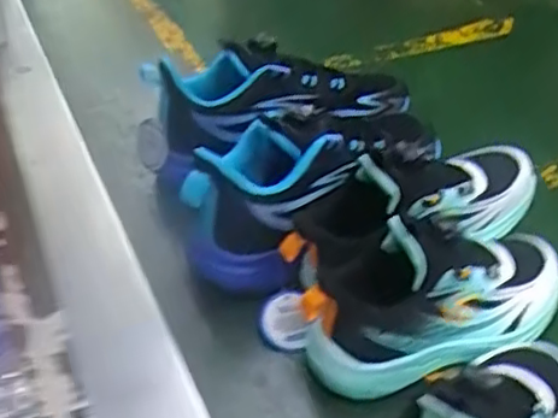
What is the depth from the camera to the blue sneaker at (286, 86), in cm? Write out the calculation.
Edges: (156, 169), (406, 86)
Physical size across the line of sight ≈ 26.1 cm
Size in pixels = √((406 − 156)² + (169 − 86)²) = 263 px
Focal length ≈ 740 px
Depth = focal length × physical size ÷ size in pixels = 740 × 26.1 ÷ 263 = 73.4 cm
